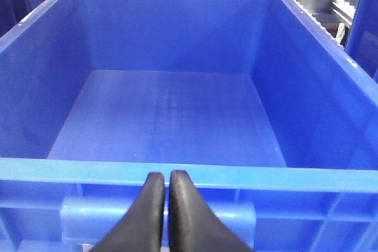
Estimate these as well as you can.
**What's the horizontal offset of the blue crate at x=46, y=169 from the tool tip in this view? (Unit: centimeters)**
6.5 centimeters to the left

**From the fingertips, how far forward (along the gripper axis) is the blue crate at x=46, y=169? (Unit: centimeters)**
4.9 centimeters

